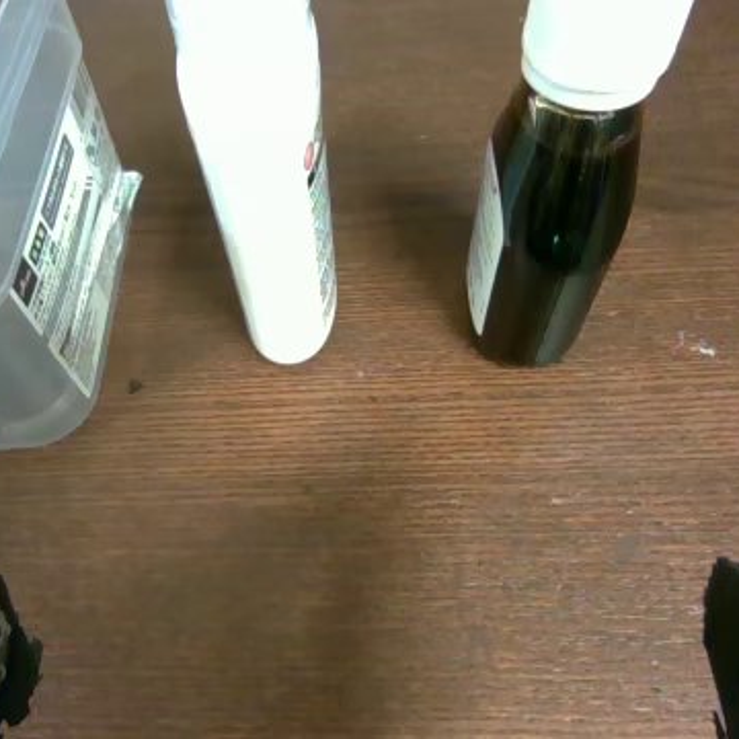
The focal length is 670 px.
**Question:** If I nudge the white cap @ <596, 42> horizontally to increase its separation from the gripper, does it move left or right?
**Answer:** Right.

**Question:** From the camera's view, can you rule out the white bottle @ <249, 60> being to the right of the dark bottle @ <565, 142>?
**Answer:** Yes.

**Question:** Of the gripper's right or left sides in the wrist camera view, which one has the dark bottle @ <565, 142>?
**Answer:** Right.

**Question:** To pass between the white cap @ <596, 42> and the white bottle @ <249, 60> without going around either, which side of the white bottle @ <249, 60> should the fingers skim past, left or right?
**Answer:** Right.

